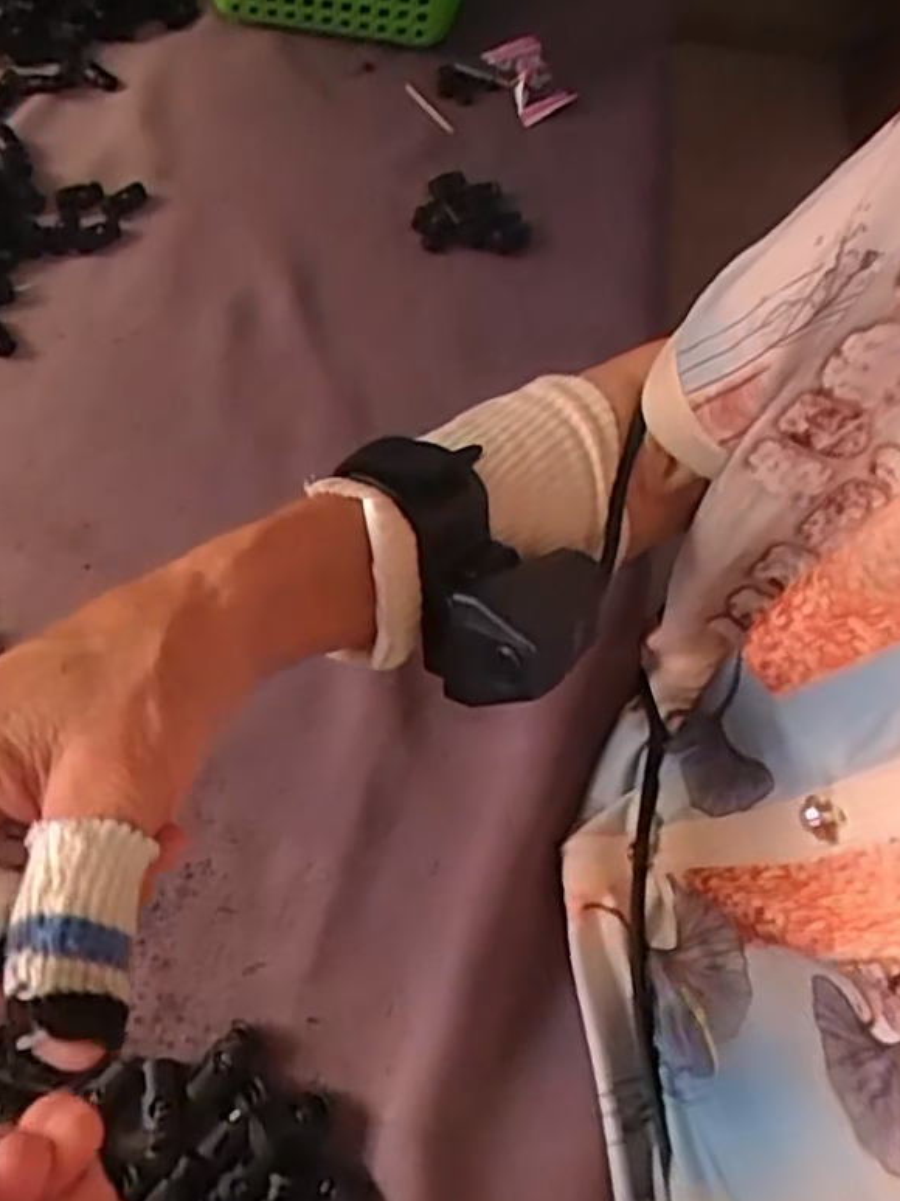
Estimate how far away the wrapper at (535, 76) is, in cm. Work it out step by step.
Edge pixels: (506, 41), (552, 117)
Physical size ~ 6.1 cm
Apparent size = sqrt((552 - 506)**2 + (117 - 41)**2) = 89 px
Focal length ~ 950 px
Depth = focal length * physical size / apparent size = 950 * 6.1 / 89 = 65.1 cm
